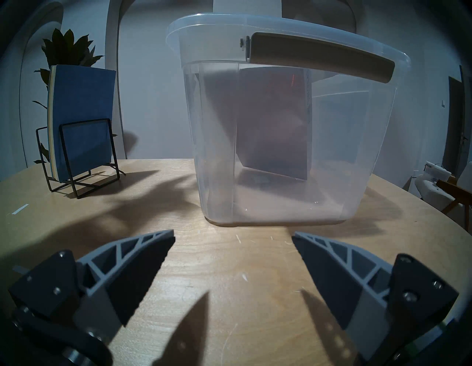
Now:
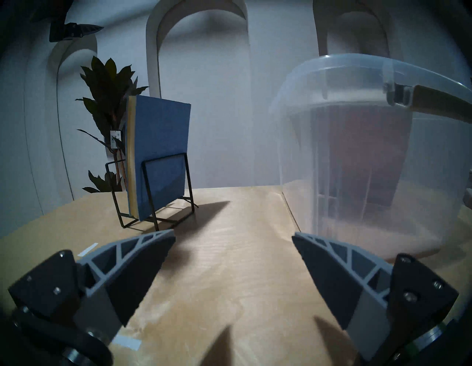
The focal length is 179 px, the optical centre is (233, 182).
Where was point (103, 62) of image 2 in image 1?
[63, 33]
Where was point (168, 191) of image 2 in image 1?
[90, 155]
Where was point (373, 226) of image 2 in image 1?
[247, 186]
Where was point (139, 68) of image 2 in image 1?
[98, 38]
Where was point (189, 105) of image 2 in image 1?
[114, 71]
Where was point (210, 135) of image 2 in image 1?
[167, 109]
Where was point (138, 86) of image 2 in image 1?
[94, 55]
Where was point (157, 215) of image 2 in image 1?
[82, 181]
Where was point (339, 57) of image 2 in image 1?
[192, 17]
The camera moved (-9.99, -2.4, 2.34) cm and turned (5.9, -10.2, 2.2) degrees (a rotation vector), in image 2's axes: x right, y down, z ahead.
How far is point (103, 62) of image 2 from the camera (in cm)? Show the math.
Match in image 1: (63, 33)
Lens distortion: too large to triangulate
Depth by eye: about 126.6 cm
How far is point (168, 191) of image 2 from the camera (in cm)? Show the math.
Match in image 1: (90, 155)
Lens distortion: too large to triangulate
Depth by eye: about 37.1 cm
